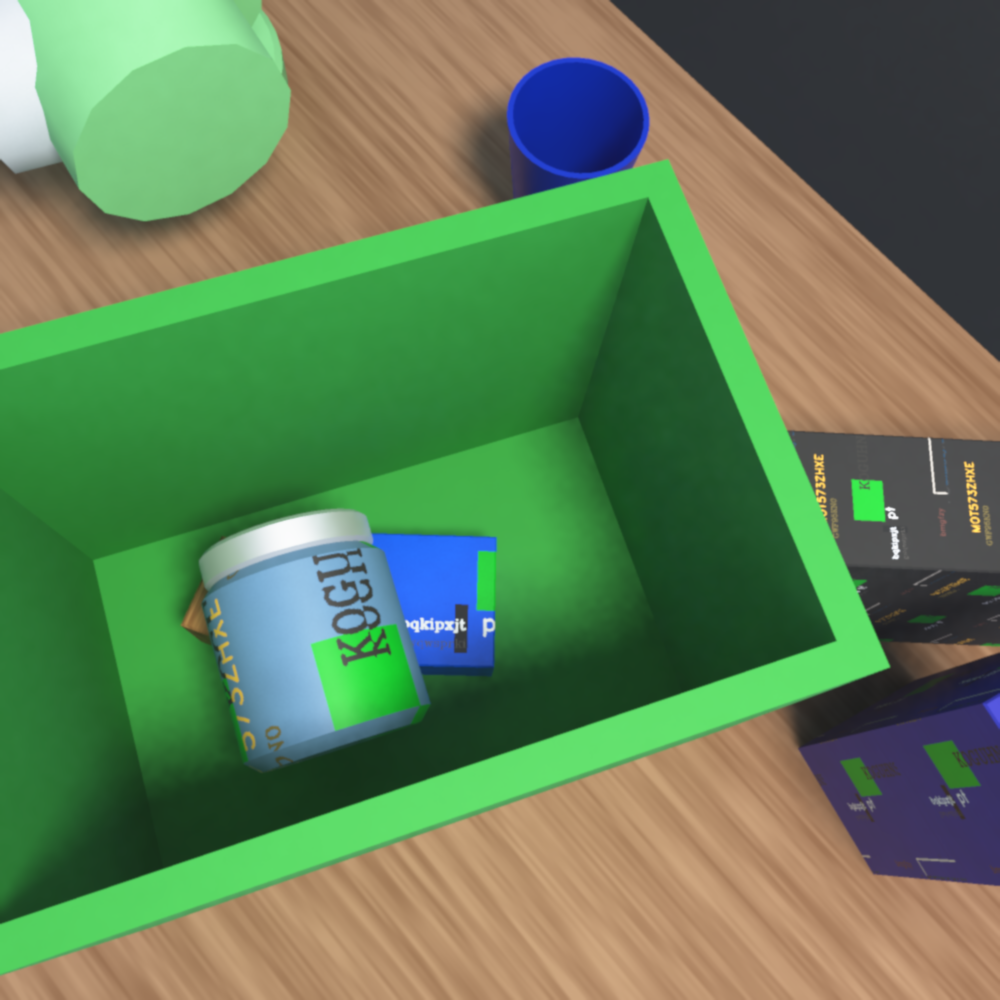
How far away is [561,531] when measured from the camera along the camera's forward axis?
1.893 ft

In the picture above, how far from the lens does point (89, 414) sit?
408 millimetres

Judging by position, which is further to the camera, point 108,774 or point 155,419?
point 108,774

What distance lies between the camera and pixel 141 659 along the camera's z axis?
54.5 centimetres

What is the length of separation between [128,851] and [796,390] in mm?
426

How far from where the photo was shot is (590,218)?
15.43 inches

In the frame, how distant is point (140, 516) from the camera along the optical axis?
1.717ft

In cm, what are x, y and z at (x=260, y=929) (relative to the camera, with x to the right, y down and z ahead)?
(-11.6, 20.8, 51.2)

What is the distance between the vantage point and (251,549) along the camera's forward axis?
17.20 inches

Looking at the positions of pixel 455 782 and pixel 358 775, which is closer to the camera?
pixel 455 782

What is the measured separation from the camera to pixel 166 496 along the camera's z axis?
510 millimetres

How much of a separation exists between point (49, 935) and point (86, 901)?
13 mm

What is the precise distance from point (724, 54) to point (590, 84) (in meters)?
0.515

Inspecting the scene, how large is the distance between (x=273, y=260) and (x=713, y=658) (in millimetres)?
343

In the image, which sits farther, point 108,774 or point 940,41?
point 940,41

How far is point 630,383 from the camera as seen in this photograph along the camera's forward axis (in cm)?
48.1

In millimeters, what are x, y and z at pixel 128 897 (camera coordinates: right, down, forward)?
(-109, 117, 310)
